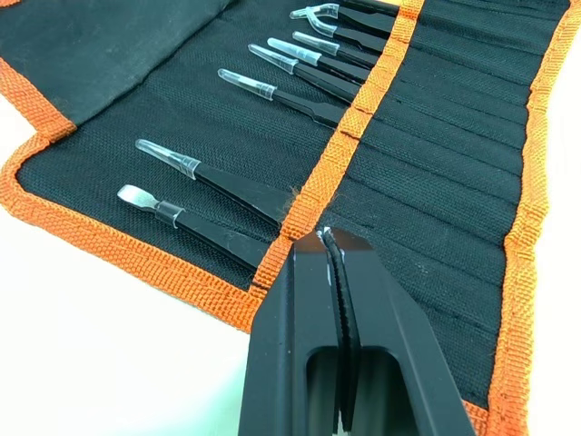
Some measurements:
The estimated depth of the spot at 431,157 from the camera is 12.4 cm.
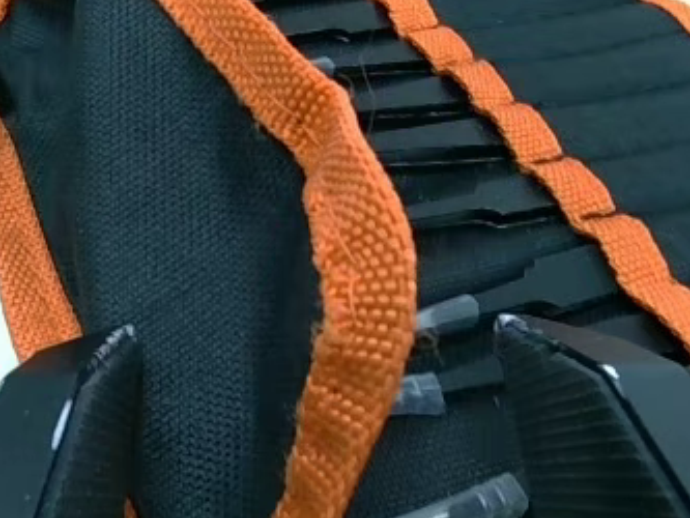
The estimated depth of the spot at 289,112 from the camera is 10.7 cm.
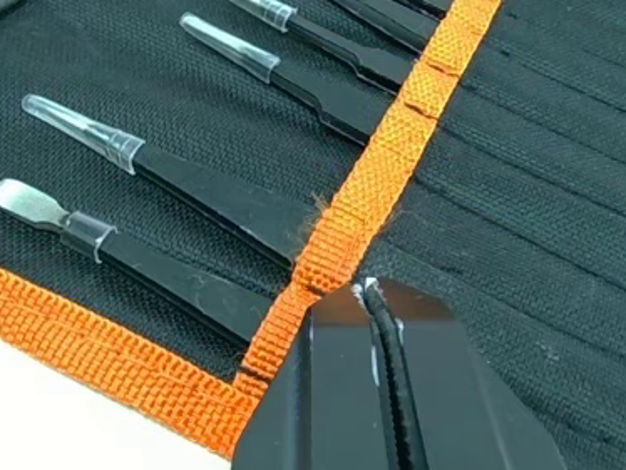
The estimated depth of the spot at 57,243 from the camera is 10.9 cm.
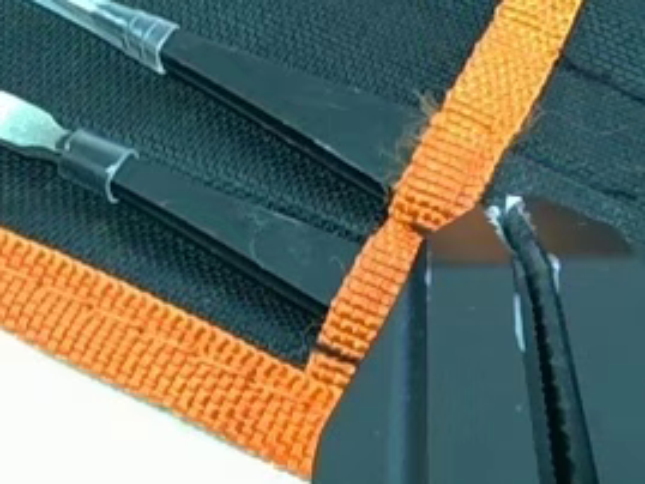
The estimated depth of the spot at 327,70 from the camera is 12.0 cm.
